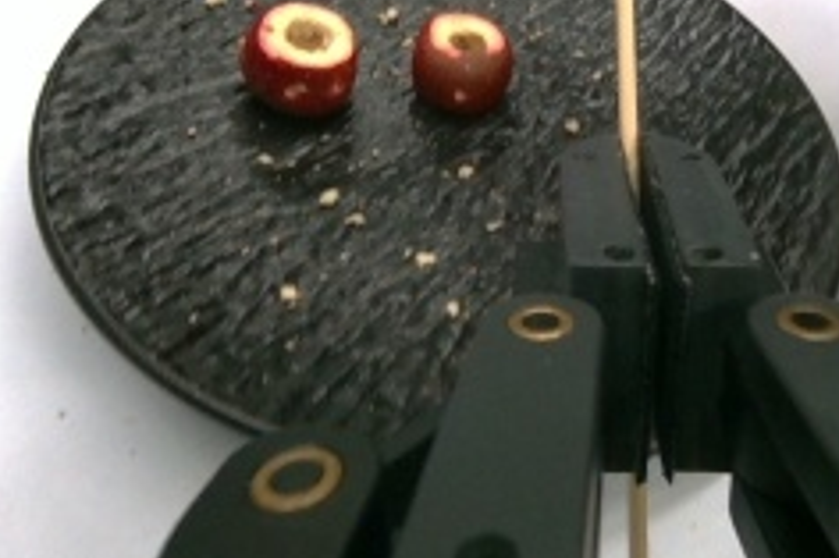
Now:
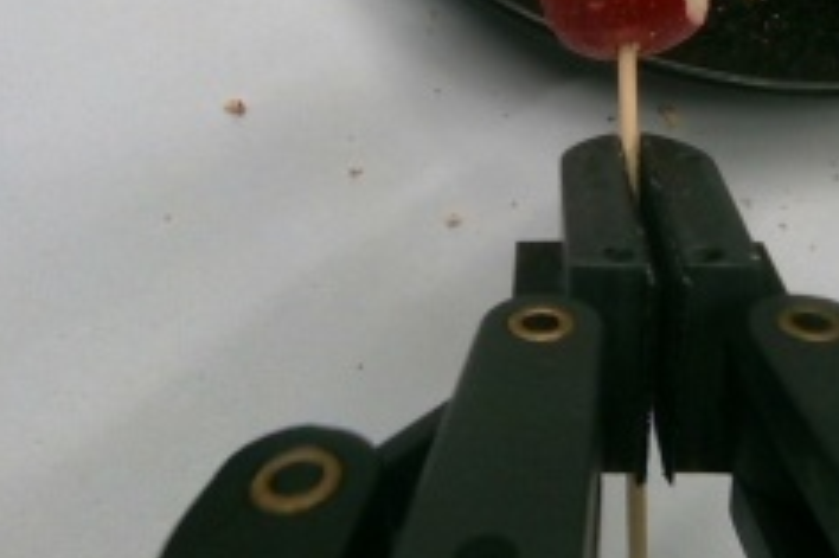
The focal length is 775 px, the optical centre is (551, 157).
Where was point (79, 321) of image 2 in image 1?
out of view
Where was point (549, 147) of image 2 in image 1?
[172, 502]
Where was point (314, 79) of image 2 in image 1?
out of view
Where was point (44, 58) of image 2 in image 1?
out of view
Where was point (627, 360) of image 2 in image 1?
on the gripper
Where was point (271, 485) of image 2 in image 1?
on the gripper
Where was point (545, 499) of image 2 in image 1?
on the gripper
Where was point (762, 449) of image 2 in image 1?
on the gripper
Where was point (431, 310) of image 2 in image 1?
out of view
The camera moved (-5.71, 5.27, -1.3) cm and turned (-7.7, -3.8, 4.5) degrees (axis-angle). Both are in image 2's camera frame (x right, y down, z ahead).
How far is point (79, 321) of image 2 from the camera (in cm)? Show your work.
In image 1: out of view, so can't triangulate
Depth ≈ 13.9 cm
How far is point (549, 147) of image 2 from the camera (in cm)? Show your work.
In image 1: (172, 502)
Lens distortion: small
With the camera's turn undone = (172, 502) rotated by (7.7, 3.8, -4.5) degrees = (272, 400)
Shift in x = 272 − 549 = -277 px
Pixels from centre = 272 − 551 = -279 px
Depth = (focal length × move right − pixels from centre × move ahead) / shift = (775 × (-5.71) − (-279) × (-1.3)) / (-277) = (-4425.25 − 362.7) / (-277) = -4787.95 / (-277) = 17.3 cm
